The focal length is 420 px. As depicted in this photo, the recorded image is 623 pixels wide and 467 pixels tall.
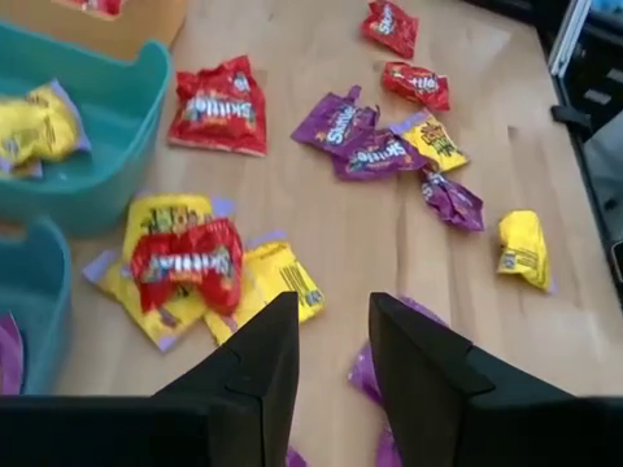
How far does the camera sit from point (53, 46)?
0.305m

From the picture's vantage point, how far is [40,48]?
30.8cm

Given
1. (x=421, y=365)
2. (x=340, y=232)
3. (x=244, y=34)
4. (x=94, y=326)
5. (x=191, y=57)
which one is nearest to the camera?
(x=421, y=365)

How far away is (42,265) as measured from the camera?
0.230m

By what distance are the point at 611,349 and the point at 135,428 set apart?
1.465 feet

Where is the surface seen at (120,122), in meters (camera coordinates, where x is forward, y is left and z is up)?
(0.338, 0.156, 0.090)

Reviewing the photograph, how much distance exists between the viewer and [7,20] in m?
0.342

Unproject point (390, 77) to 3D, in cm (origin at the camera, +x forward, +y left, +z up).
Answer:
(46.0, -8.5, 17.0)

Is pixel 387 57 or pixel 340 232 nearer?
pixel 340 232

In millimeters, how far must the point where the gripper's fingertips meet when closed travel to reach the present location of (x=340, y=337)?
203

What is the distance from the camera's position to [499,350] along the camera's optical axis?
0.337 metres

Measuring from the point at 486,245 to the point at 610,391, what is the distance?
153mm

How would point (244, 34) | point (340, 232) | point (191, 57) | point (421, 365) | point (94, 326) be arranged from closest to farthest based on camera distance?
point (421, 365) → point (94, 326) → point (340, 232) → point (191, 57) → point (244, 34)

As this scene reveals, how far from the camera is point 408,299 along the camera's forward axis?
33.4 cm

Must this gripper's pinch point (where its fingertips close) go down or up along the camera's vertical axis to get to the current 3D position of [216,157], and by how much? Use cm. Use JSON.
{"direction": "up", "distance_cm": 8.4}

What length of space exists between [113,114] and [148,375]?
0.690ft

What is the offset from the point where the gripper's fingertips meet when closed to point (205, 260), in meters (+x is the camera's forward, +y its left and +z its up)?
(0.155, 0.075, 0.003)

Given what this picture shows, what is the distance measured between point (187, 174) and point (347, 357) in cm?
18.9

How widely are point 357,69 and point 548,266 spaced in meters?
0.285

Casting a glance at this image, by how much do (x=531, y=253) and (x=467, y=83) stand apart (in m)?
0.252

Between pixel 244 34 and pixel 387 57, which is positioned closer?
pixel 244 34

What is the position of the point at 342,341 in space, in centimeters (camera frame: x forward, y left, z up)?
(30.3, -2.2, -7.8)

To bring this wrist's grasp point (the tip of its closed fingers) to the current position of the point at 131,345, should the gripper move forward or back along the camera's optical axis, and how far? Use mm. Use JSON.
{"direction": "forward", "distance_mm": 152}

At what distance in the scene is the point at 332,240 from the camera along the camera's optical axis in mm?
346

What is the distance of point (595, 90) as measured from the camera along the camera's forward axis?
72.6 centimetres

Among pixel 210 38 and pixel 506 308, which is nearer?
pixel 506 308

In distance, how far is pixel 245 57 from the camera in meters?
0.396
